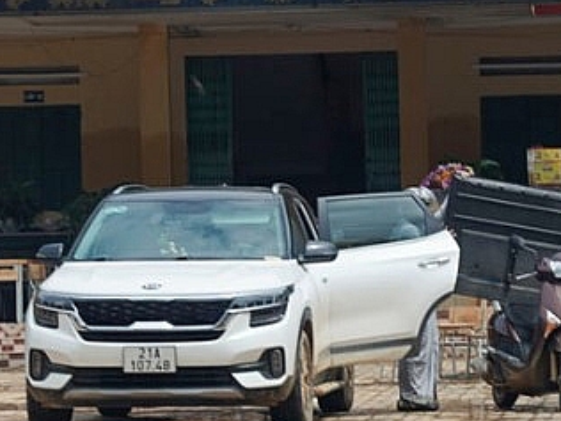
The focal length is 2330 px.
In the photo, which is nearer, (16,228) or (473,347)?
(473,347)

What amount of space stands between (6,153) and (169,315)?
66.4ft

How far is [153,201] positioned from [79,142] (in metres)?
18.4

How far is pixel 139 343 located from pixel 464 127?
19.3 metres

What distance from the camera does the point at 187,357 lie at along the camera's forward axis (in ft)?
47.5

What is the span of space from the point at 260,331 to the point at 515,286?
11.3 feet

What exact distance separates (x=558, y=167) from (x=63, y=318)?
1330 centimetres

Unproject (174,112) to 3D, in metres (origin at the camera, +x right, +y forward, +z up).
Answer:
(-1.52, 33.74, 1.41)

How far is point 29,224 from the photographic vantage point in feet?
106

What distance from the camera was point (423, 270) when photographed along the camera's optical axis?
53.6 ft

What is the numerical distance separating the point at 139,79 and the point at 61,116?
2.28 meters

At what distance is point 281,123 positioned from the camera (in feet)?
120

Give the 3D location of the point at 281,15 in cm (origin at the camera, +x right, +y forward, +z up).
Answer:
(1, 2988, 250)

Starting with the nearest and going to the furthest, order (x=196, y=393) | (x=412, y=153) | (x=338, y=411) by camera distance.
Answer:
(x=196, y=393) < (x=338, y=411) < (x=412, y=153)

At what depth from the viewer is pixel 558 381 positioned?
16815 mm

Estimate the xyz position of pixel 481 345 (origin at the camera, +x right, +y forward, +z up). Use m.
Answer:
(1.90, 21.91, -1.27)

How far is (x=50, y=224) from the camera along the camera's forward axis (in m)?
31.9

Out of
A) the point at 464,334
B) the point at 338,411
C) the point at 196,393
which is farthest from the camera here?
the point at 464,334

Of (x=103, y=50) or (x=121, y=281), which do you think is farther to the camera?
(x=103, y=50)

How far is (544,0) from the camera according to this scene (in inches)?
1097

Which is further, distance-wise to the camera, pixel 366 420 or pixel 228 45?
pixel 228 45

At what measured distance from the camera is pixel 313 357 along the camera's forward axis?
609 inches

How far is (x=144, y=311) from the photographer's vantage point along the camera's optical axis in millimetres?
14564
